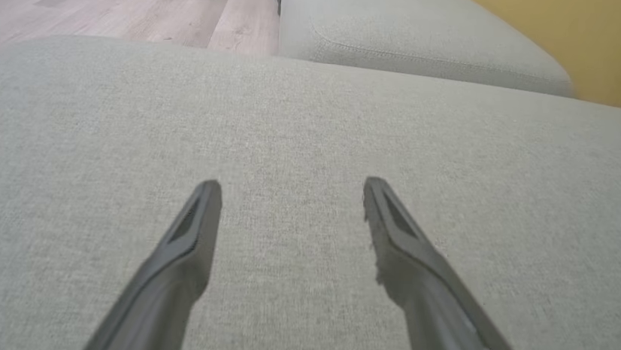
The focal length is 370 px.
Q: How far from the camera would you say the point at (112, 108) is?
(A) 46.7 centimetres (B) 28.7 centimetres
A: (B)
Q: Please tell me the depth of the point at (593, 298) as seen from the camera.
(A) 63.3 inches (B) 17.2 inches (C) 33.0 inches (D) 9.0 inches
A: (D)
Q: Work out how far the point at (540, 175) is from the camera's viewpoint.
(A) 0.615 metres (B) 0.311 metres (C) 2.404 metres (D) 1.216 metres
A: (B)
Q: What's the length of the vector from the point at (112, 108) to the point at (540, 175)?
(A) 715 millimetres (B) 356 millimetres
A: (B)
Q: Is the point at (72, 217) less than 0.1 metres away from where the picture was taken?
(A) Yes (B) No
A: (B)
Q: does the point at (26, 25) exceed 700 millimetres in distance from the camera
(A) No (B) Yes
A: (B)
